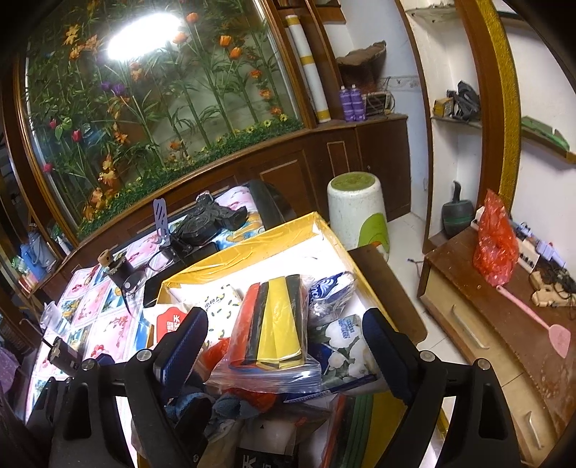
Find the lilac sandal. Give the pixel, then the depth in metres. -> Not in the image.
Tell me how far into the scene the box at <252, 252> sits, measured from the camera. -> 0.281 m.
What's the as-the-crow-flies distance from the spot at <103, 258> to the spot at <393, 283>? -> 0.686 m.
